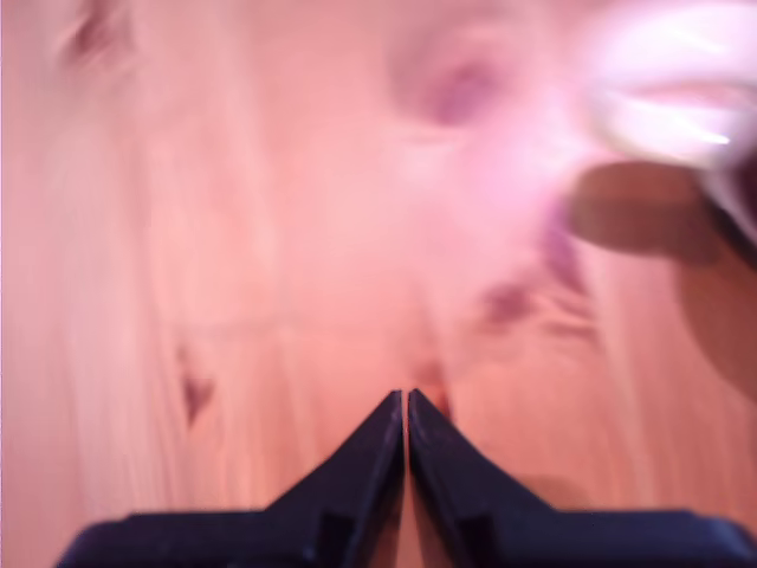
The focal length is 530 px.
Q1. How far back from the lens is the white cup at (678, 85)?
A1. ~5.9 inches.

